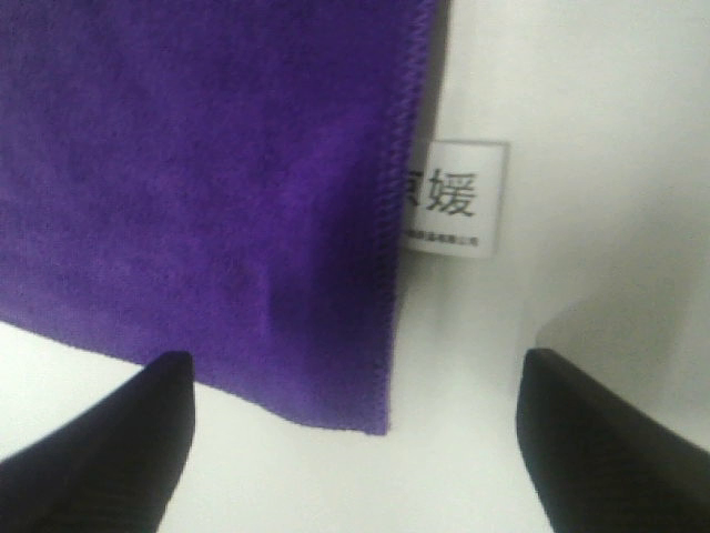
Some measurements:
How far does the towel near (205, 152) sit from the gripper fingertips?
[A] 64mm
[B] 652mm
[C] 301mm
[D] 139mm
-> [A]
